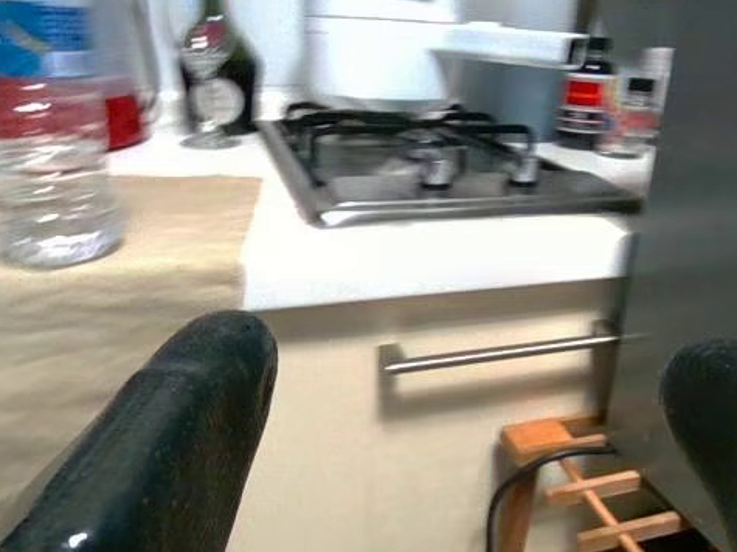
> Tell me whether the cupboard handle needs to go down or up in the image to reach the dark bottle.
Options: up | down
up
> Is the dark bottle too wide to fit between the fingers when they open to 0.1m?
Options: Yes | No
No
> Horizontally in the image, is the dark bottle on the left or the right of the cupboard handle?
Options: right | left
right
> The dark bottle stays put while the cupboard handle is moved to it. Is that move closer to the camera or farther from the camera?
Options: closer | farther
farther
